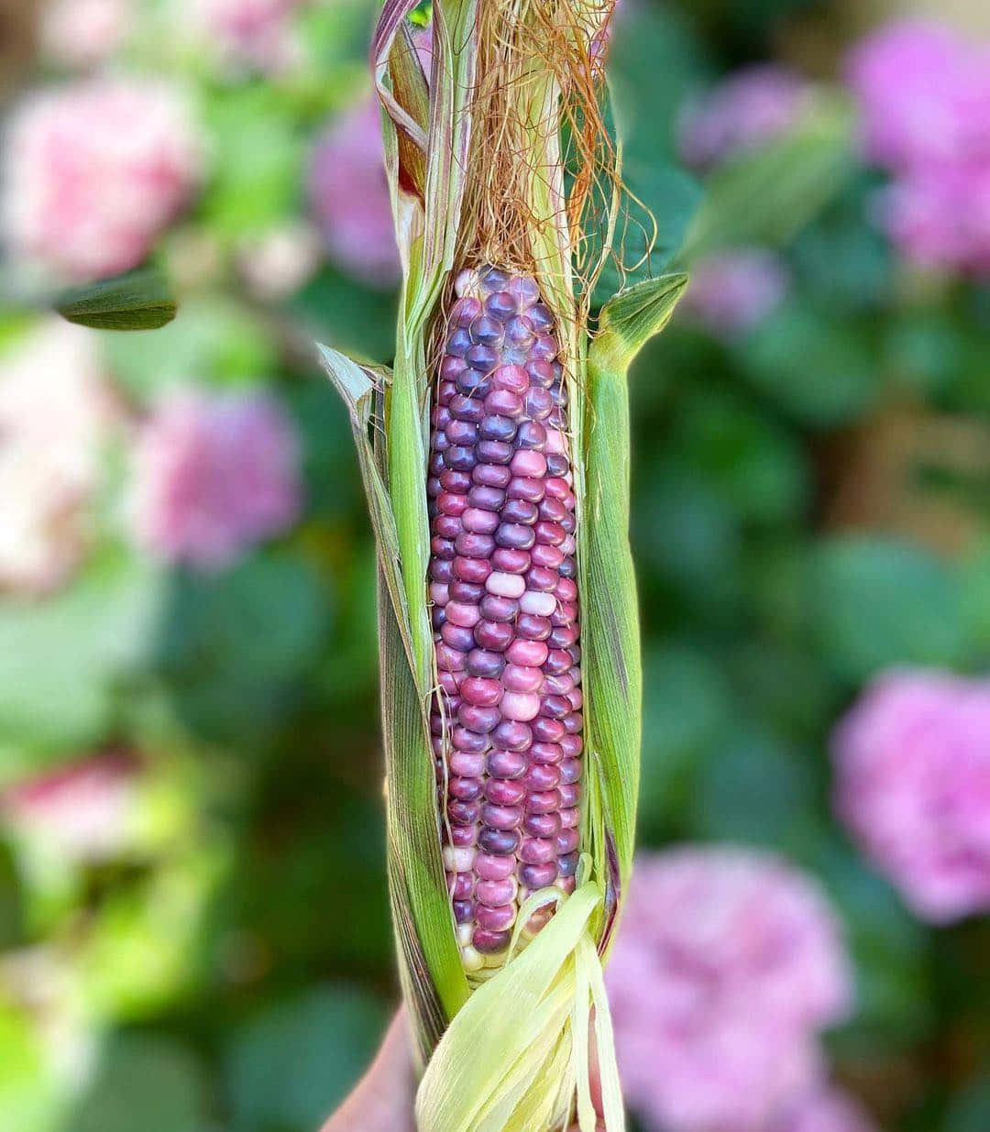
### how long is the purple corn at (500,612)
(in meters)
Approx. 0.149 meters

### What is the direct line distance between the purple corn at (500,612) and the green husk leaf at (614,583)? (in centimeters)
Approx. 2.6 centimeters

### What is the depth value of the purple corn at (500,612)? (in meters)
Approx. 0.349 meters

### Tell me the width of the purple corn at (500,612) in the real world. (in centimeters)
Approx. 3.1 centimeters

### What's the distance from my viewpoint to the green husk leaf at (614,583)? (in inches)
Approx. 14.0 inches

